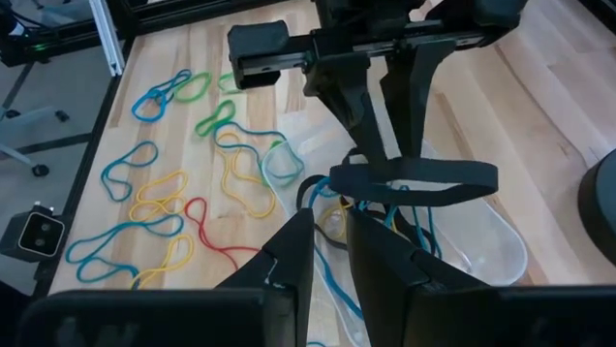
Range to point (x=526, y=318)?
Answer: Looks like 1.4 in.
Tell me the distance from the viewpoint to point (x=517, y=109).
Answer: Around 14.5 in.
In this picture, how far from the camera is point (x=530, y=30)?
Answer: Around 17.0 in.
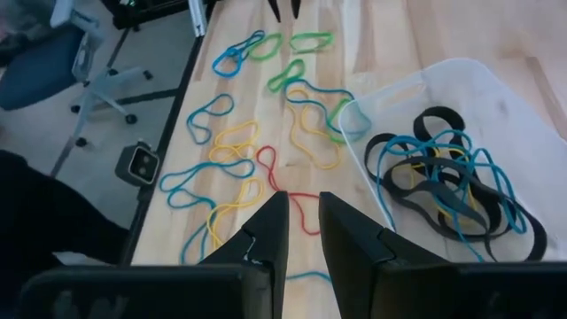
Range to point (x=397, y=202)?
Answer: Looks like 11.5 in.
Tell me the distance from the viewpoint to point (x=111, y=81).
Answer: Around 81.1 in.
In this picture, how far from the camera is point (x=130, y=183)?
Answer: Around 15.5 in.
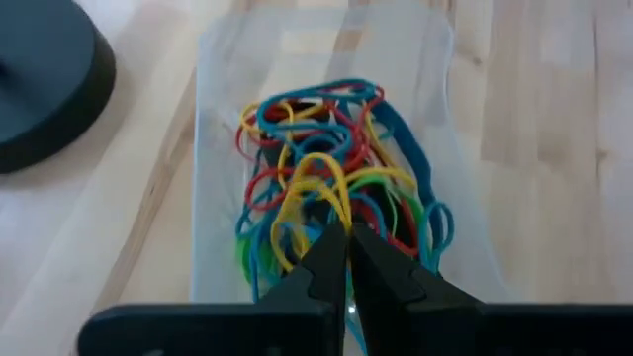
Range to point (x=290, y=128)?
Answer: Looks like 7.6 in.
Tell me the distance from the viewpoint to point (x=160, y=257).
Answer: Around 7.9 in.
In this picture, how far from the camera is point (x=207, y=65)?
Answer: Around 10.2 in.
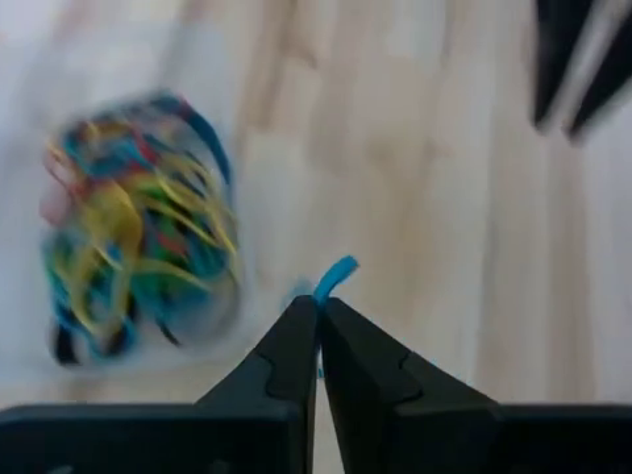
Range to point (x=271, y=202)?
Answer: Looks like 11.8 in.
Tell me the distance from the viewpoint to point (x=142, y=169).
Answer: Around 9.5 in.
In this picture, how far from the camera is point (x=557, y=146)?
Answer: Around 13.1 in.
